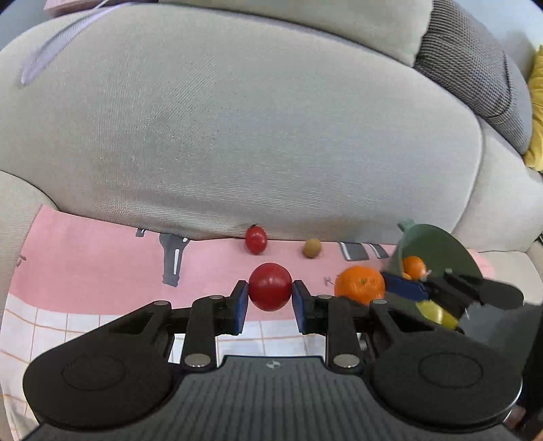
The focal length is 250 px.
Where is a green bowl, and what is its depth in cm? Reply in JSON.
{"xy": [441, 244], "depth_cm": 33.3}
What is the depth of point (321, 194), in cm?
31.6
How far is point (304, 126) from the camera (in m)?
0.269
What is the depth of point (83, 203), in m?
0.257
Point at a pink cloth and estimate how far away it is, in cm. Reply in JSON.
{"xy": [85, 258], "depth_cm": 22.5}
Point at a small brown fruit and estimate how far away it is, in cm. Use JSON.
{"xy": [311, 248], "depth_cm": 32.5}
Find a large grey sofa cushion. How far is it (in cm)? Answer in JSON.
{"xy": [255, 119], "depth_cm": 25.5}
